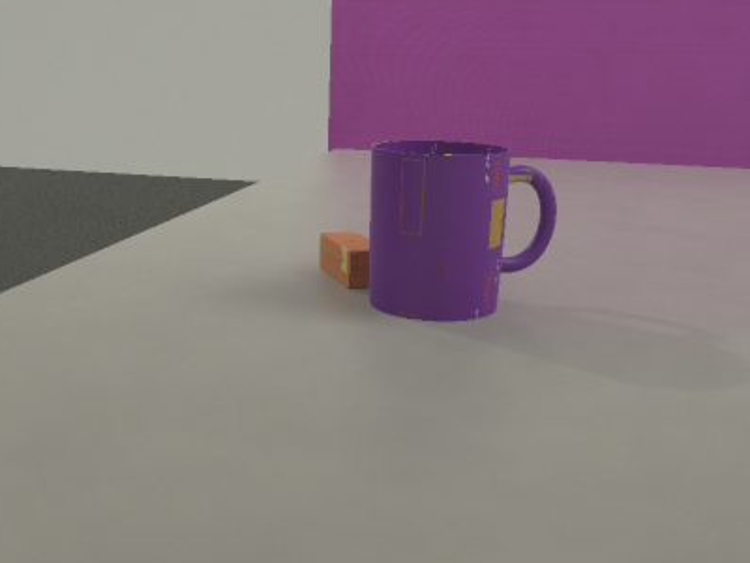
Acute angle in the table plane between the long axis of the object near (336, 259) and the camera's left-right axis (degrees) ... 69 deg
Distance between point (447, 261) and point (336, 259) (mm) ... 113 millimeters
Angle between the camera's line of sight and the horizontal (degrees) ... 14 deg
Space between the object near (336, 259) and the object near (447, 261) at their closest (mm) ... 6 millimeters
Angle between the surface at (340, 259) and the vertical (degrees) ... 1 deg
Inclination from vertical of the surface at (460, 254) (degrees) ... 2 deg
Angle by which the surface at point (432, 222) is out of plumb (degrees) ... 1 deg
